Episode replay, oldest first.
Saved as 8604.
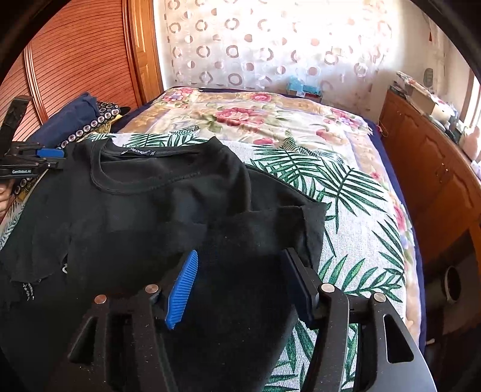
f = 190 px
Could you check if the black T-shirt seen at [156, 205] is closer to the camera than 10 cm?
No.
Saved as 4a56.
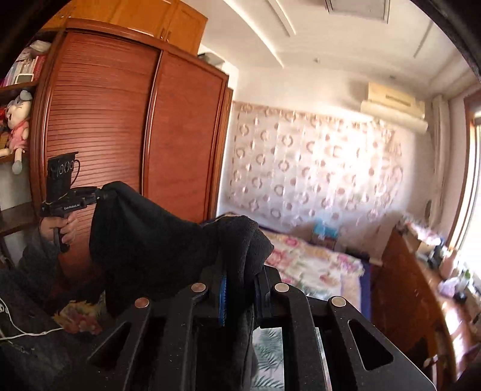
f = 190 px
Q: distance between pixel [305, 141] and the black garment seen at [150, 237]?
235.3 cm.
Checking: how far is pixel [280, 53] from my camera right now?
171.8 cm.
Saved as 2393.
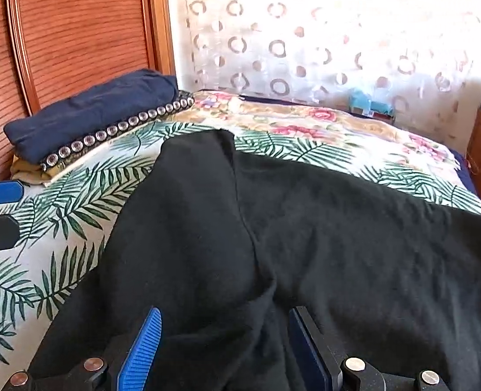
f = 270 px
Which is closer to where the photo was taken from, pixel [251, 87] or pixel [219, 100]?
Pixel [219, 100].
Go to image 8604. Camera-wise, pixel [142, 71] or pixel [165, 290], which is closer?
Pixel [165, 290].
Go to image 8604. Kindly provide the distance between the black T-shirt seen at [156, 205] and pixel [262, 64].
184.8 cm.
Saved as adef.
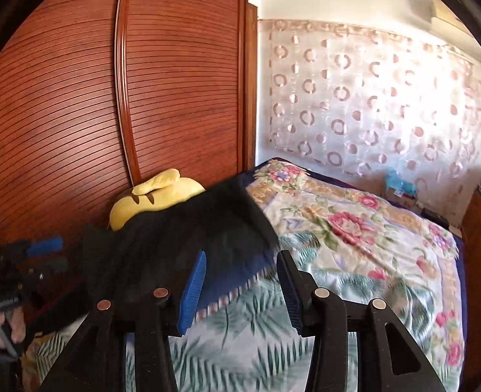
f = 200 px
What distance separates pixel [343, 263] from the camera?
68.5 cm.
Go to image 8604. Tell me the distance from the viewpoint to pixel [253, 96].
104.4 cm.
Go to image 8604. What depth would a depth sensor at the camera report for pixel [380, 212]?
15.5 cm.
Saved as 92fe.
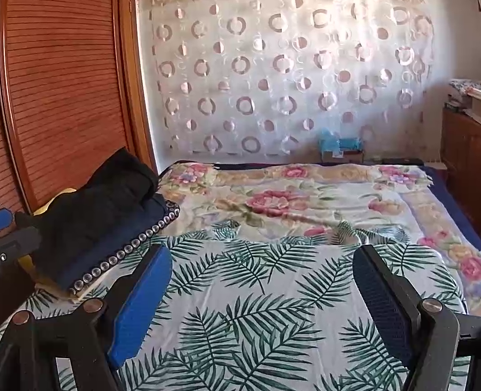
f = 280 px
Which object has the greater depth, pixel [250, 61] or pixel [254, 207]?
Pixel [250, 61].
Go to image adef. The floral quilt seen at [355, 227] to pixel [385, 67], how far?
143.1 cm.
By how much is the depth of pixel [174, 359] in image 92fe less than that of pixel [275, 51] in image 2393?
144.6 cm.
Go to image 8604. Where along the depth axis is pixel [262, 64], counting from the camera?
139.0 cm.
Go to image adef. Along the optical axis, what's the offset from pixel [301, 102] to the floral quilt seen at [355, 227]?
-84.1 cm.
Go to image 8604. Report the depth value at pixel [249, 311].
10.5 cm.
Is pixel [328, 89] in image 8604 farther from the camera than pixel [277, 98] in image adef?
No.
